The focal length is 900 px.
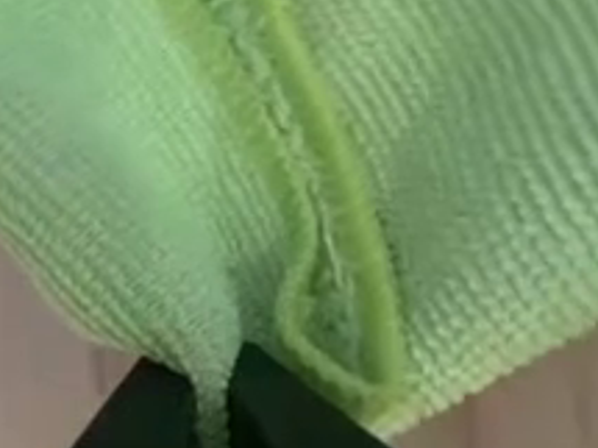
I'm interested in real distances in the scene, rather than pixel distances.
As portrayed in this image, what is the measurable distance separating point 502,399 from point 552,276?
0.059ft

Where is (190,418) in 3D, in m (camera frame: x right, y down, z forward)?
(-0.010, 0.018, 0.084)

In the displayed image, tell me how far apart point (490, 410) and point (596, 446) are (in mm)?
12

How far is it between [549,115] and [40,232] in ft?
0.20

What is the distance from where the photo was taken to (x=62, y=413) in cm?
14.8

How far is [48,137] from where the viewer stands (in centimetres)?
11.9

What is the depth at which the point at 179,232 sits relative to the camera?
113mm

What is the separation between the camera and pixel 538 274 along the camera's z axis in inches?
4.09

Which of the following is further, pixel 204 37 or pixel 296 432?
pixel 204 37

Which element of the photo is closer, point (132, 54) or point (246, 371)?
point (246, 371)

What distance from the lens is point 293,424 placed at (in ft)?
0.27

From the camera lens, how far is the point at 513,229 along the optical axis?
0.343 ft

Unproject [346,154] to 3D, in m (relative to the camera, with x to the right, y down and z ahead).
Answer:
(0.005, -0.008, 0.113)

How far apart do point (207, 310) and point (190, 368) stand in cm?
1.2

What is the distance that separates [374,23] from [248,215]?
28 mm

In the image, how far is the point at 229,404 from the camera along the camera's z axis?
9.0 centimetres

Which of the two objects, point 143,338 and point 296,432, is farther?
point 143,338

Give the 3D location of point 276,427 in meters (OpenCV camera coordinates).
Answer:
(-0.002, 0.018, 0.082)

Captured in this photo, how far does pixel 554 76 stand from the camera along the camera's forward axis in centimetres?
10.3

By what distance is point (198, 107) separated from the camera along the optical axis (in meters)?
0.12
